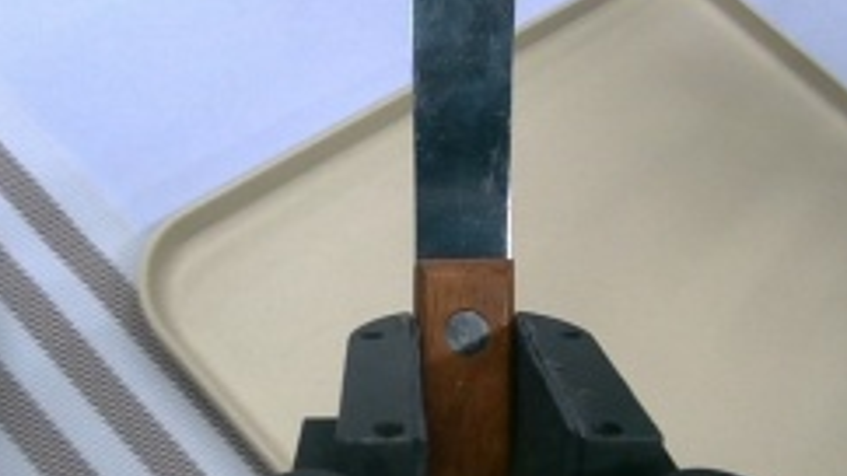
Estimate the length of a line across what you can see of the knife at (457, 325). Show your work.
True size ≈ 1.1 cm
Endpoints: (418, 325), (509, 325)
Size in pixels = 509 − 418 = 91 px
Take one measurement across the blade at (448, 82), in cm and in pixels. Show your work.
True size ≈ 1.2 cm
Endpoints: (414, 82), (509, 82)
Size in pixels = 509 − 414 = 95 px
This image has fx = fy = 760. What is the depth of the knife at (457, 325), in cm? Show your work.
Distance = focal length × true size / size in pixels = 760 × 1.1 / 91 = 9.2 cm
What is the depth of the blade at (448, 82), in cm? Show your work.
Distance = focal length × true size / size in pixels = 760 × 1.2 / 95 = 9.6 cm
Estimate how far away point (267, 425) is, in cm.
24.2
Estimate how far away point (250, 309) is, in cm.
25.9
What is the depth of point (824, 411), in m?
0.31
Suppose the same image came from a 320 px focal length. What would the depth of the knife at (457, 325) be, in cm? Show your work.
Distance = focal length × true size / size in pixels = 320 × 1.1 / 91 = 3.9 cm
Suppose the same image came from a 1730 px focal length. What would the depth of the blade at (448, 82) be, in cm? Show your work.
Distance = focal length × true size / size in pixels = 1730 × 1.2 / 95 = 21.9 cm
